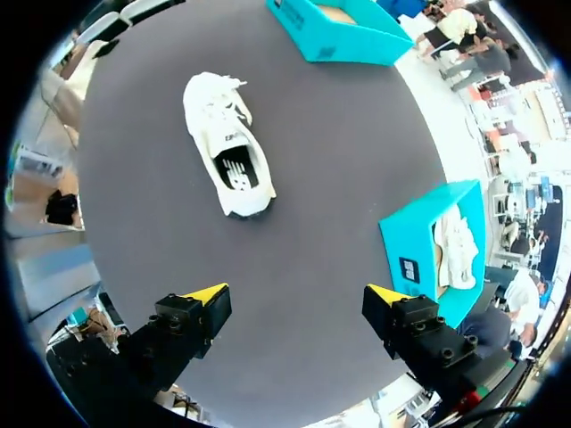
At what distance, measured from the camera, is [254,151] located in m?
0.246

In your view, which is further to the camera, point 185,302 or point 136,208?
point 136,208

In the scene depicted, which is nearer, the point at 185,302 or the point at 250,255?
the point at 185,302

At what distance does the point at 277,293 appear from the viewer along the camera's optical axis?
0.334 m

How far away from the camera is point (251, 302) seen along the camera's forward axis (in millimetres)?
322

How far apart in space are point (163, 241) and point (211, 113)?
235 mm

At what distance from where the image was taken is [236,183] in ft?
0.907

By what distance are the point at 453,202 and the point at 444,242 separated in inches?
7.27

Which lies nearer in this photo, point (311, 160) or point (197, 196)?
point (197, 196)

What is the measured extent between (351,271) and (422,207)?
0.206 m

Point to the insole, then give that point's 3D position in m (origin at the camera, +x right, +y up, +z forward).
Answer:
(239, 170), at (-0.092, 0.076, 0.278)

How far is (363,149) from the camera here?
0.370 m

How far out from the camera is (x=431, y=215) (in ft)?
0.902

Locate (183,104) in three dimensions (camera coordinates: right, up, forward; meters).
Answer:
(-0.230, 0.230, 0.273)

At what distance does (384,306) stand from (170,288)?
36.2cm

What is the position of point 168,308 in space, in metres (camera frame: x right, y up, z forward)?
(-0.058, -0.040, 0.062)

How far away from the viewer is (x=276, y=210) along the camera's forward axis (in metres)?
0.330

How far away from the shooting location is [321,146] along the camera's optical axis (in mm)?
347
